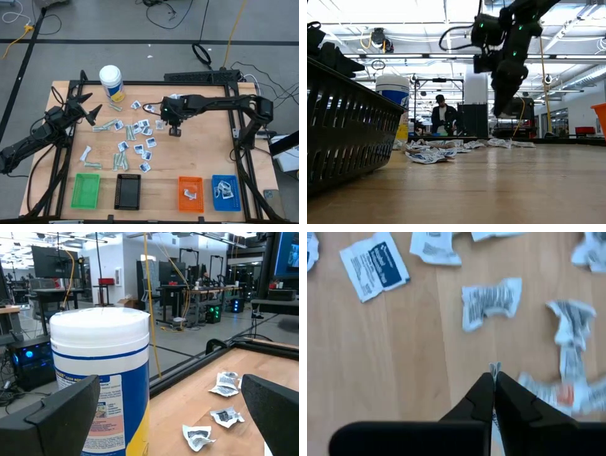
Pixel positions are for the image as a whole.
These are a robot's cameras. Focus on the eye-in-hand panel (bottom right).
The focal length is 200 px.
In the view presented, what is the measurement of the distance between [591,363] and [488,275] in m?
0.124

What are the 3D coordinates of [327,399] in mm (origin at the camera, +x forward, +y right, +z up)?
(188, -115, -49)

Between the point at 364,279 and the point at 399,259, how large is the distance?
0.114 ft

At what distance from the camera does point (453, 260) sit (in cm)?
17.3

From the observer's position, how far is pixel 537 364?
18.0 cm

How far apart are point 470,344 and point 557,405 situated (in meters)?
0.098

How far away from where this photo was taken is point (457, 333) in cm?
18.1

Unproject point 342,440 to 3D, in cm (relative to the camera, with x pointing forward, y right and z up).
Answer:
(3.8, -2.1, -1.8)

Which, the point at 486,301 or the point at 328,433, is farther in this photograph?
the point at 328,433

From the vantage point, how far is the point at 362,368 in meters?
0.186

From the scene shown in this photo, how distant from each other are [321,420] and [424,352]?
11.1 cm

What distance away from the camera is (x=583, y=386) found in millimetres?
176

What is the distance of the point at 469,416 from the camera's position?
6.0cm

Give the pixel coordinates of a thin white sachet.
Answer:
(494, 366)

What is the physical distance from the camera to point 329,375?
0.187 meters

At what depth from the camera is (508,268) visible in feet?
0.580
